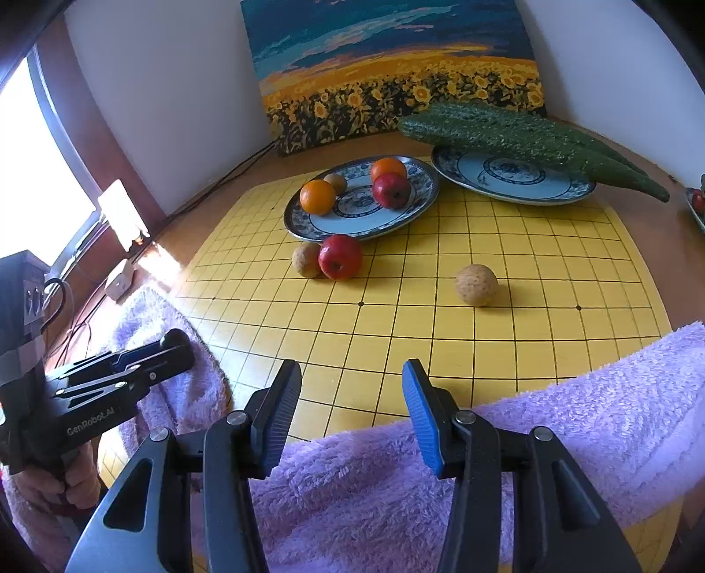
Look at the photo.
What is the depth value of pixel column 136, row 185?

40.3 cm

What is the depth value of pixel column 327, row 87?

35.8 cm

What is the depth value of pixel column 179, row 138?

40.7 cm

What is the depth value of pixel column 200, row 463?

6.0 cm

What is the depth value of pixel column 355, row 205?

24.5 cm

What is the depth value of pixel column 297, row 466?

9.7 cm

